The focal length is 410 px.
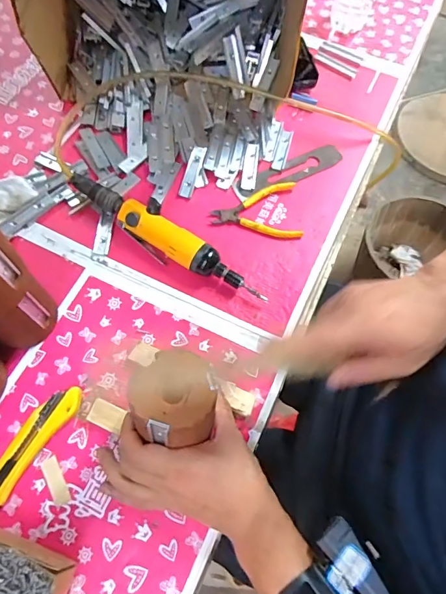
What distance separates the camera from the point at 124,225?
52.5 cm

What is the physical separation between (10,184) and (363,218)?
1.028 metres

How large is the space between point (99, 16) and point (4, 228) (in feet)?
1.160

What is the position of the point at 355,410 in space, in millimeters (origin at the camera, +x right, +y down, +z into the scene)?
(140, 120, 437)

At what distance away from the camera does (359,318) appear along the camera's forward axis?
347 mm

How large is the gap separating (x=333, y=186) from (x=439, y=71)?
136.5cm

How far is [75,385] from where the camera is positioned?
1.514ft

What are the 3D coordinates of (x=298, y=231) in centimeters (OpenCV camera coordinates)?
(10.0, -8.8, 55.0)

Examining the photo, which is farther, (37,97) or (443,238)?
(443,238)

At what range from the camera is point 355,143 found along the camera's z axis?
630 mm

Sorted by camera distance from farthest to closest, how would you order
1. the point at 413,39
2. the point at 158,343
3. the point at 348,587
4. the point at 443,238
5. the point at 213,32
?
the point at 443,238 > the point at 413,39 > the point at 213,32 > the point at 158,343 > the point at 348,587

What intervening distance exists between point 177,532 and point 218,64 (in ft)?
2.082

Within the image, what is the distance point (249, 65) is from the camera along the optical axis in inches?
24.23

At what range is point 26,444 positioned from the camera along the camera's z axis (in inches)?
17.10

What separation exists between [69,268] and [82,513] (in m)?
0.283

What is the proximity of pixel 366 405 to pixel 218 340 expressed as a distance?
0.582ft

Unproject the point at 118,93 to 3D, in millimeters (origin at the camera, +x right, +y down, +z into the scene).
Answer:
(-153, -298, 606)

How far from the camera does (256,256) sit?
54.2cm

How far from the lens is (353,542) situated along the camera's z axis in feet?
1.094

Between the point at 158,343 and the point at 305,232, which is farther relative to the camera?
the point at 305,232

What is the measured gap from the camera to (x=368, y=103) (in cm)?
65.8

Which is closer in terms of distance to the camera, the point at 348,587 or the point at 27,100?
the point at 348,587

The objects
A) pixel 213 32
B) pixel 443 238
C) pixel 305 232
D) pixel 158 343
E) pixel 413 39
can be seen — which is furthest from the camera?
pixel 443 238
